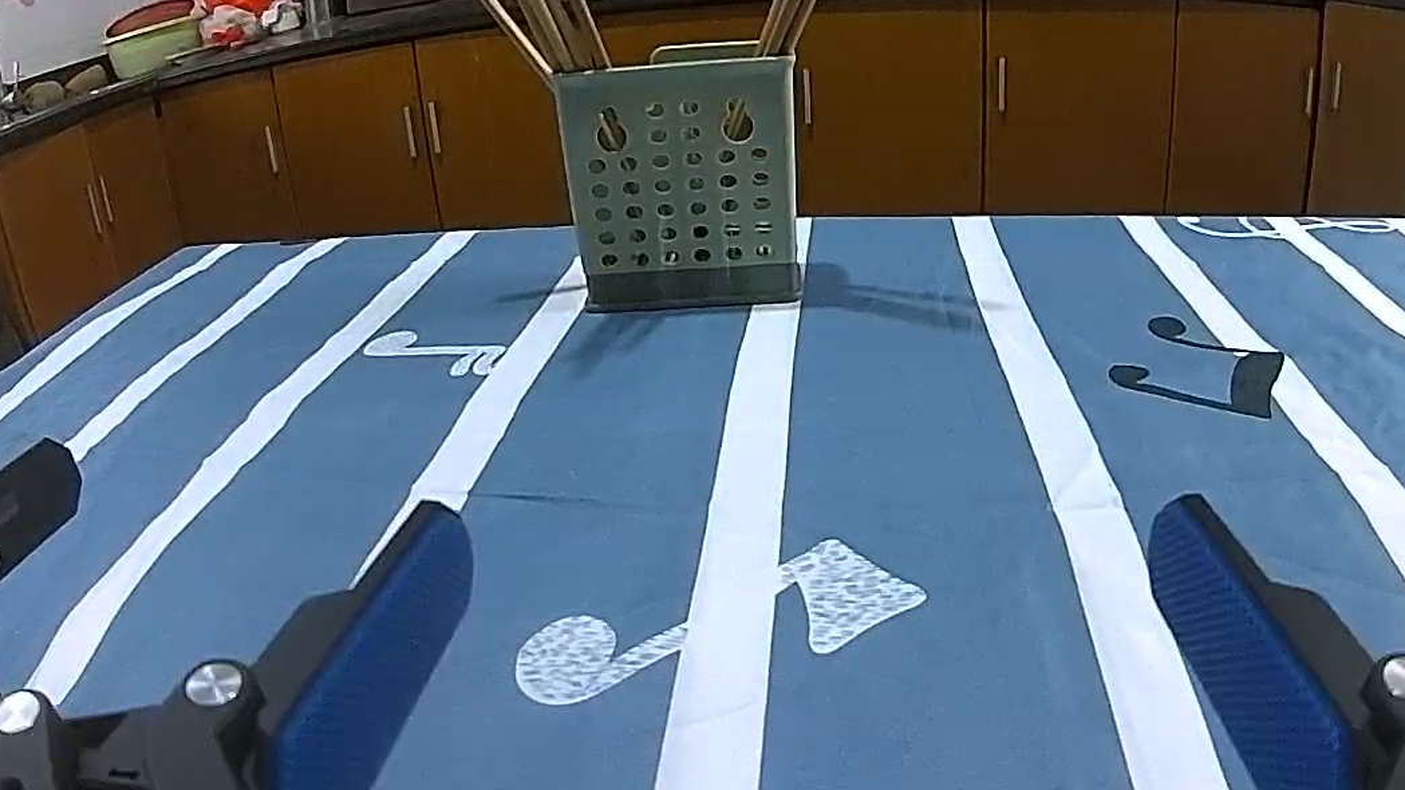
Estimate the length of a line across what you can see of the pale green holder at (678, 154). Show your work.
Physical span ≈ 13.0 cm
Edges: (567, 181), (795, 170)
Apparent span = sqrt((795 - 567)^2 + (181 - 170)^2) = 228 px
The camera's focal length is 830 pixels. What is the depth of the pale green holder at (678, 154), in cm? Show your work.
Depth = focal length * physical span / apparent span = 830 * 13.0 / 228 = 47.3 cm
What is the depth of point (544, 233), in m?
0.618
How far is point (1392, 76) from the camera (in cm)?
158.2
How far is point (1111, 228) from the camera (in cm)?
59.0
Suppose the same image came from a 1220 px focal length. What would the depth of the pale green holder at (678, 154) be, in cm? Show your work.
Depth = focal length * physical span / apparent span = 1220 * 13.0 / 228 = 69.6 cm
